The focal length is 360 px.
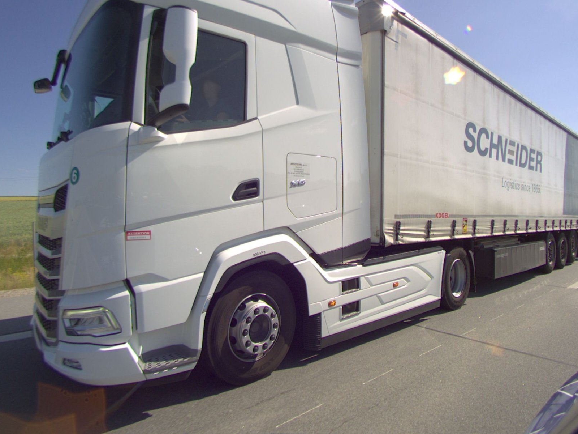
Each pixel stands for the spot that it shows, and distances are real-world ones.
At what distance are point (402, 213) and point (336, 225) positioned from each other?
3.95 feet

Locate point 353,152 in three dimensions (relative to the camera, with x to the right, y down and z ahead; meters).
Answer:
(0.72, -0.70, 4.04)

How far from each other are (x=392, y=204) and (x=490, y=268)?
392cm

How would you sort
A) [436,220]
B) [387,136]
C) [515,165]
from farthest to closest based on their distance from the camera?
[515,165], [436,220], [387,136]

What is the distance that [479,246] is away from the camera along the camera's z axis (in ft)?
24.2

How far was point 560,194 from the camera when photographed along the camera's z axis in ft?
31.9

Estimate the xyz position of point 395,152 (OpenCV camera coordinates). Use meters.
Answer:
(1.36, -0.79, 4.60)

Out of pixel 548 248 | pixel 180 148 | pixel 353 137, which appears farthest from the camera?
pixel 548 248

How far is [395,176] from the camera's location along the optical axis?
4600 mm

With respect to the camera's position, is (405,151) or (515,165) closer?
(405,151)

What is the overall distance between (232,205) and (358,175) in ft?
5.59

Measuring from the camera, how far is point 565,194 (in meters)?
10.2

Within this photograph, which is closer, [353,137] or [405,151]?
[353,137]

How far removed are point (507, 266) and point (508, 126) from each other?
2631 mm

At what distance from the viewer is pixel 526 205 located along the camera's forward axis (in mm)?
7875

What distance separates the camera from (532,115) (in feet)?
26.8

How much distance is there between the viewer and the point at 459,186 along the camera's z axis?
5.69 metres

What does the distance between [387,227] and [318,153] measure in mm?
1502

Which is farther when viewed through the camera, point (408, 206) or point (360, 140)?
point (408, 206)

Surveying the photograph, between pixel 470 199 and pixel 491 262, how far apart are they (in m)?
1.92

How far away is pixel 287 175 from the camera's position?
340 centimetres

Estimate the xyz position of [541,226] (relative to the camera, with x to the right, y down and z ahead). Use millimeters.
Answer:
(5963, 228, 8622)

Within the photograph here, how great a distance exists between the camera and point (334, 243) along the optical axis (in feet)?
13.1
